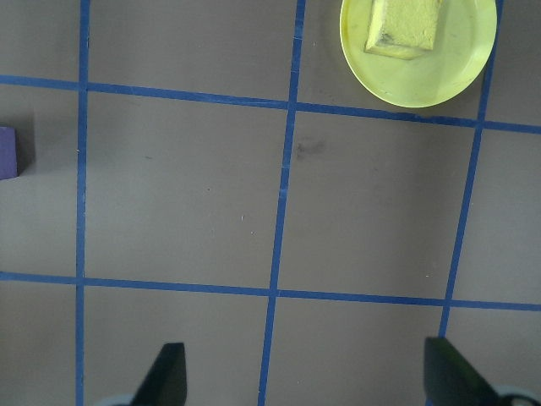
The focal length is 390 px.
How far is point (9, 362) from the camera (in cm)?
50.5
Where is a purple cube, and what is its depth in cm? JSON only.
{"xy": [7, 152], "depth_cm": 44.1}
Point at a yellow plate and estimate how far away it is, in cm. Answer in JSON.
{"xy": [461, 59], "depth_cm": 46.7}
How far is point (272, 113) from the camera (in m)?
0.467
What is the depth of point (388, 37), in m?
0.399
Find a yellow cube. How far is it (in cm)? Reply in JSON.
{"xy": [405, 25], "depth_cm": 39.8}
